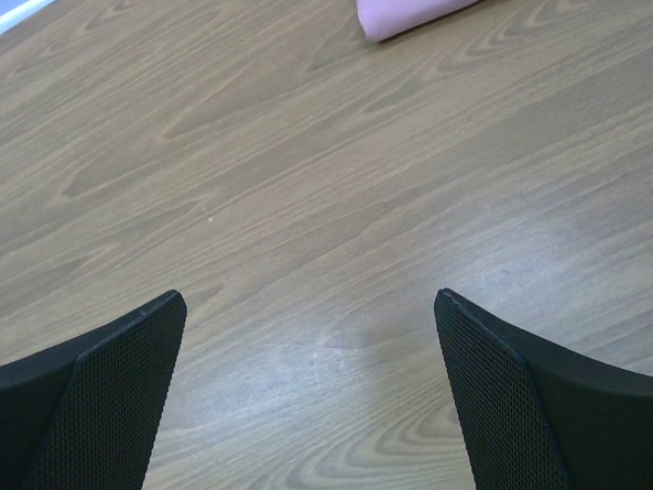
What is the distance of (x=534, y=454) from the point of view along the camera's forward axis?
0.08 meters

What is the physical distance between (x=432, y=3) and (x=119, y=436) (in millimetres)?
313

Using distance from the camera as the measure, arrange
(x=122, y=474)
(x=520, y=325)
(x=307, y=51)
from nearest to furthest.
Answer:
1. (x=122, y=474)
2. (x=520, y=325)
3. (x=307, y=51)

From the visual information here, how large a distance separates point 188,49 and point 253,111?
10.1cm

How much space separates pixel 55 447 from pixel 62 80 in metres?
0.45

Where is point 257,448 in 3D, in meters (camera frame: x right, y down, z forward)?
(-0.044, 0.130, 0.275)

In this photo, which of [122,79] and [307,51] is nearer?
[307,51]

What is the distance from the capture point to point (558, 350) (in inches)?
3.58

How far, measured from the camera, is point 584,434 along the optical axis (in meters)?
0.06

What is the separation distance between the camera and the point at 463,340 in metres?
0.12

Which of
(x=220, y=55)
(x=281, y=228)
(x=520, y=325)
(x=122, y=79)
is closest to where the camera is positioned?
(x=520, y=325)

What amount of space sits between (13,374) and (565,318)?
254mm

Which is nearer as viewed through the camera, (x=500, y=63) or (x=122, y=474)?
(x=122, y=474)

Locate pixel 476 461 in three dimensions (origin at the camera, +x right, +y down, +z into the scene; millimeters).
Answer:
(39, 56, 112)

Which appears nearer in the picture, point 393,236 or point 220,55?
point 393,236

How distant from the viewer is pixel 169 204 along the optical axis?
0.34 m

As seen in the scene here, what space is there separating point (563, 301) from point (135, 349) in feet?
0.75

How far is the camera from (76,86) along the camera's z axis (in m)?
0.41

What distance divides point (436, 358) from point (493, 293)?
0.169ft

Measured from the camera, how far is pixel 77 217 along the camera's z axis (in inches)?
14.47

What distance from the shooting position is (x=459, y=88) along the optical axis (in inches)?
11.68

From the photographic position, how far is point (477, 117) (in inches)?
11.33

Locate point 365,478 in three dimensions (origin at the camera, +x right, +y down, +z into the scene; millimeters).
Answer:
(23, 137, 252)
